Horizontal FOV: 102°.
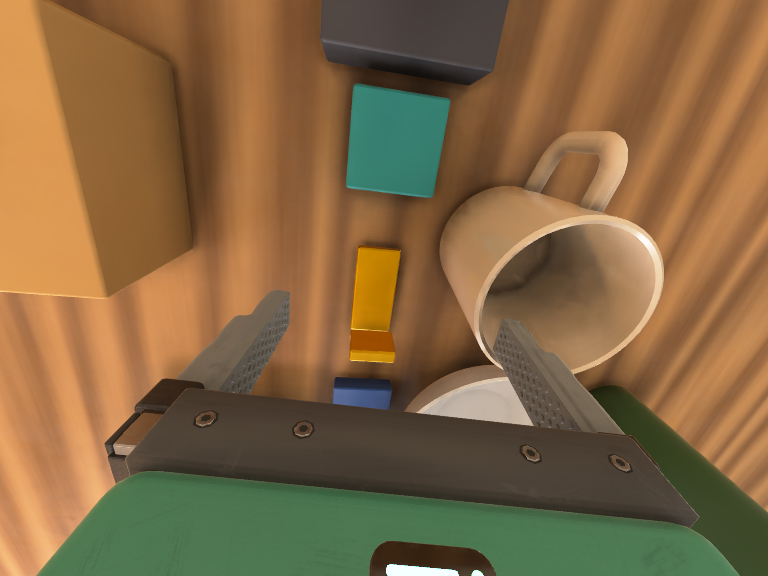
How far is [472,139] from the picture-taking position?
0.723ft

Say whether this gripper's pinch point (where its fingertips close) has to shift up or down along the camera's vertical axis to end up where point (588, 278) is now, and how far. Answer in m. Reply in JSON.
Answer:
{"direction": "up", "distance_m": 0.024}

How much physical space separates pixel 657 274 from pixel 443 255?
121mm

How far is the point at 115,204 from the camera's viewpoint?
6.04 inches

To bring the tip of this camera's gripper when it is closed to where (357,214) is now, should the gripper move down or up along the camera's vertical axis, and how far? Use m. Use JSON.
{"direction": "up", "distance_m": 0.073}

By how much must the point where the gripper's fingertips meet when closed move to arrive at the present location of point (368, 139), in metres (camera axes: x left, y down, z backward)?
(0.015, -0.108, -0.024)

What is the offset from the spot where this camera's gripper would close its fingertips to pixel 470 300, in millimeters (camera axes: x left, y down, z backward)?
(-40, -11, -1)

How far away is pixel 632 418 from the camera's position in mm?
282

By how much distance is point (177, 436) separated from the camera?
0.202 ft

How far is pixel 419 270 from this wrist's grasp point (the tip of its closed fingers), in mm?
101

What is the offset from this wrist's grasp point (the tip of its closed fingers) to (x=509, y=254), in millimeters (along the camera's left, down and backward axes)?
(-53, -33, 20)

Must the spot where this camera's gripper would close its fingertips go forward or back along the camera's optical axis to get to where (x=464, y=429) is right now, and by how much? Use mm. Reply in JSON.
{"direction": "back", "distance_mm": 91}

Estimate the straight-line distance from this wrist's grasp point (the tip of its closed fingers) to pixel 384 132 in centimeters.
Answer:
11.4

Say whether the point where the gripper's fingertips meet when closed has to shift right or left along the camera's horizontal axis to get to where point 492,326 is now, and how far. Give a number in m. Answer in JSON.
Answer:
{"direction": "right", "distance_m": 0.070}

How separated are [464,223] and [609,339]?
0.109 meters

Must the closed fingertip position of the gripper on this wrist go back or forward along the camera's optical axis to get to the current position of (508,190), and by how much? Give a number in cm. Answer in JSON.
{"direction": "forward", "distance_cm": 4.5}

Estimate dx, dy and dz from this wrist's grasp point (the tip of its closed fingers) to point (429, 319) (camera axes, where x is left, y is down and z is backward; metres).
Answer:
(-0.035, 0.011, -0.113)

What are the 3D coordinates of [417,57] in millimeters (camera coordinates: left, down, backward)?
(-18, -123, -166)

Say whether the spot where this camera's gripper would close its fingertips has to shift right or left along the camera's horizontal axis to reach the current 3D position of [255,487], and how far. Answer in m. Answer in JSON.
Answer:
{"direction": "left", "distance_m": 0.028}

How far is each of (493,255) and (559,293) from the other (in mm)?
104
